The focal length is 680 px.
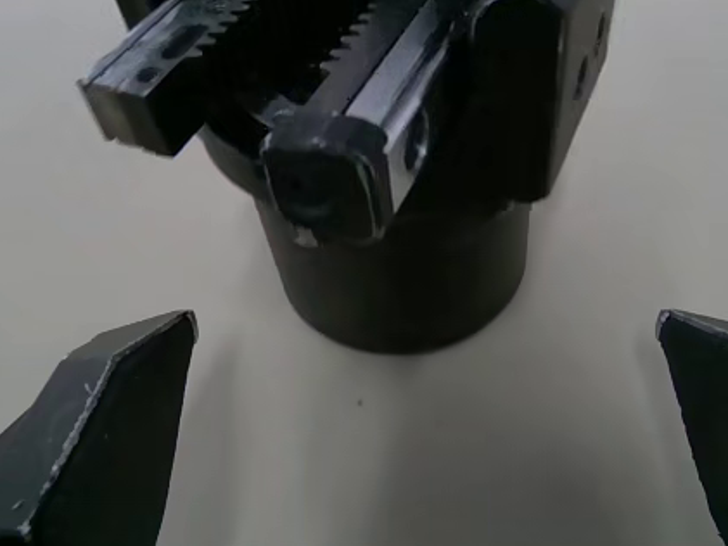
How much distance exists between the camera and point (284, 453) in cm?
11.1

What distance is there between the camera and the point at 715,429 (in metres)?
0.084

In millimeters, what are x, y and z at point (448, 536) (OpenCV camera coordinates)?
(12, 38, 98)

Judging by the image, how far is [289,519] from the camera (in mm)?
103

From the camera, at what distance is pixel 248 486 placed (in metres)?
0.108

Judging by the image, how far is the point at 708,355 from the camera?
8.7 centimetres

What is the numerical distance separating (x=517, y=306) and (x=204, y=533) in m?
0.065

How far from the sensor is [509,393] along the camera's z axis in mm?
112

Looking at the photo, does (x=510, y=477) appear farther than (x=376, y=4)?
Yes

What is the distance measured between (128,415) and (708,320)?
0.245 ft

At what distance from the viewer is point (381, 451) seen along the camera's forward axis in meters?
0.108

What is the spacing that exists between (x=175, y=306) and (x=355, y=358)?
39mm

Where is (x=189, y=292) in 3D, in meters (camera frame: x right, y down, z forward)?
(-0.035, 0.004, 0.136)

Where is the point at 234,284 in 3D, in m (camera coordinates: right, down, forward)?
(-0.026, 0.002, 0.136)

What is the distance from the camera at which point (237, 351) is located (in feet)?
0.412

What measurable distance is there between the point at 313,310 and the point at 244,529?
3.8cm

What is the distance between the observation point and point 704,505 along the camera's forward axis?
9.5 centimetres

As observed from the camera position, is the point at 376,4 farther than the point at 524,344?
No

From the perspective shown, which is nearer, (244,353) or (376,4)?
(376,4)

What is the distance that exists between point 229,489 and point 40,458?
0.049 m

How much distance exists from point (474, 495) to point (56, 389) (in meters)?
0.061
